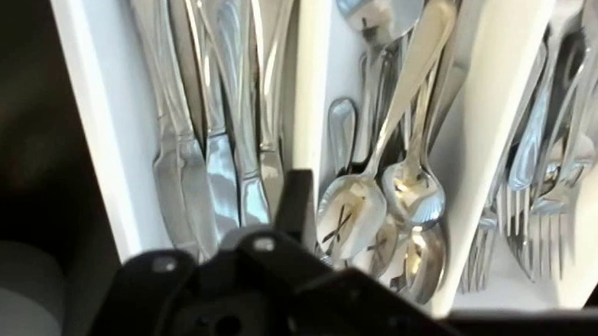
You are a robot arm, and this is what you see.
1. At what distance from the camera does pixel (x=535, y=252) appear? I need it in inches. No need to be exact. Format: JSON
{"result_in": 14}
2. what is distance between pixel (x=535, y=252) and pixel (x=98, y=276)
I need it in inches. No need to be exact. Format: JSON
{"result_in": 11}
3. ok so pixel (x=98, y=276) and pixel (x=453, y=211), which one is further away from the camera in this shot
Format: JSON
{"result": "pixel (x=98, y=276)"}
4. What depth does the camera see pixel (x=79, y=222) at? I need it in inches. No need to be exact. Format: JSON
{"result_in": 14}
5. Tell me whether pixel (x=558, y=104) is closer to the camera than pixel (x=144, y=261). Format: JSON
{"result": false}
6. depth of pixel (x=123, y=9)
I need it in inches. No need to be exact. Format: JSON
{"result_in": 10}
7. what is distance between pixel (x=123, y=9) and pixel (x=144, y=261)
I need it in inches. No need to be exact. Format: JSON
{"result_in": 6}
